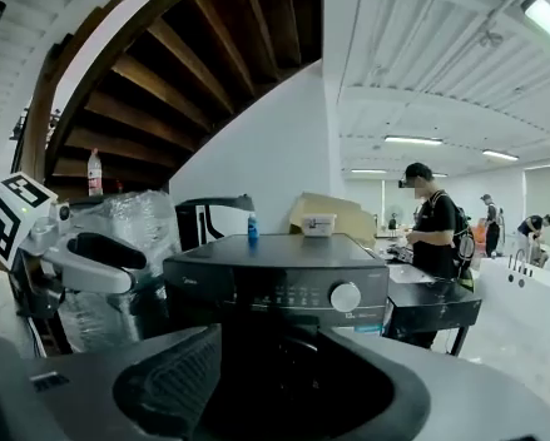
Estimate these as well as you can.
- the spot at <362, 92> depth beyond the spot at <316, 248> (centimeters): 163
- 3D distance between the spot at <287, 229> and the spot at <115, 167> (centimeters): 170
- the spot at <254, 80> behind the spot at <115, 167> (depth) (centimeters): 30
